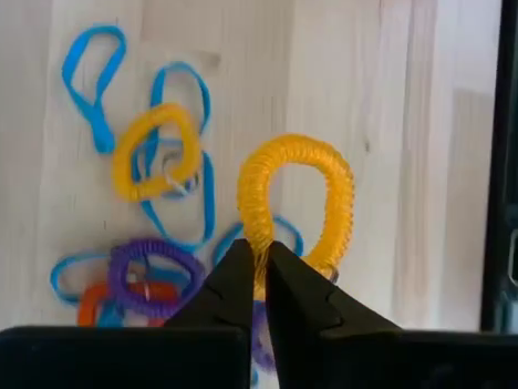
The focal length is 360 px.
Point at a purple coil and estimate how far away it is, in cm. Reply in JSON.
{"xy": [140, 248], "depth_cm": 19.1}
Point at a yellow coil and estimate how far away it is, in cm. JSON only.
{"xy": [168, 112], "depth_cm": 19.4}
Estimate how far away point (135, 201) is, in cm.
19.4
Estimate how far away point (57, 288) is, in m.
0.18
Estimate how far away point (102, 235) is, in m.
0.19
